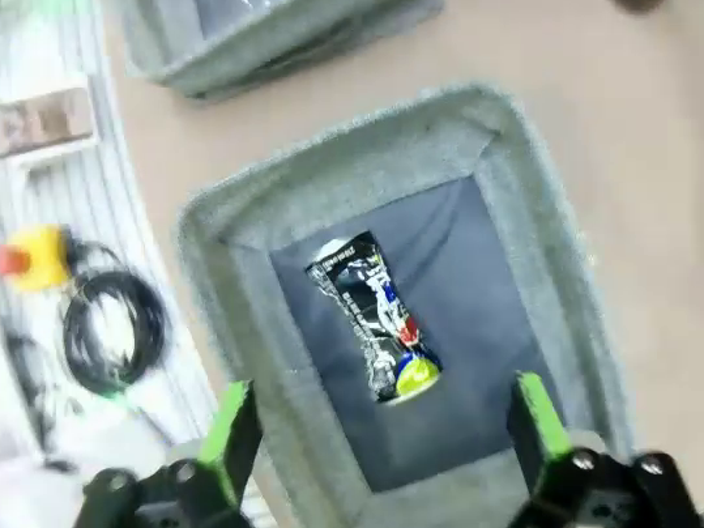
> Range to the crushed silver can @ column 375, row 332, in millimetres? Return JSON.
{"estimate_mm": 296}
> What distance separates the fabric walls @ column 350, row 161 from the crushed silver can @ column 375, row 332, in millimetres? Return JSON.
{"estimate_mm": 119}
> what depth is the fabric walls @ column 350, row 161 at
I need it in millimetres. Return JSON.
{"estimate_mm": 323}
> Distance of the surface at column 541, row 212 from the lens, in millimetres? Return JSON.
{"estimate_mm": 281}
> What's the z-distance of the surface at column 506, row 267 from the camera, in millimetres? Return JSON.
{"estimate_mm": 320}
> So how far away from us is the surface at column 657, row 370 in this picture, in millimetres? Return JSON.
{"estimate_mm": 309}
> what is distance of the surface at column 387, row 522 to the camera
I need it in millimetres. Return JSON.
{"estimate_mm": 331}
